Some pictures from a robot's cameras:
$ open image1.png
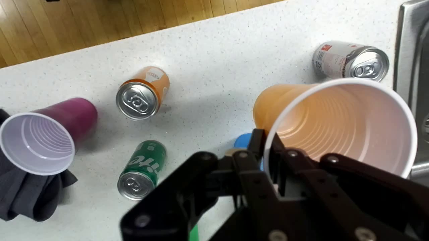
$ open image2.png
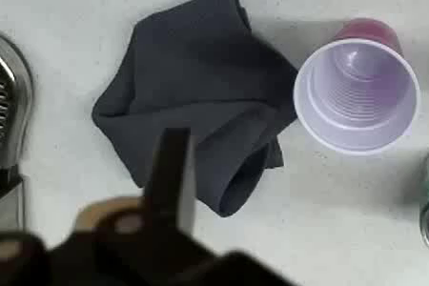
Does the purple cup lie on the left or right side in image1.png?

left

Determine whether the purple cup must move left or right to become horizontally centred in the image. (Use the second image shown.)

left

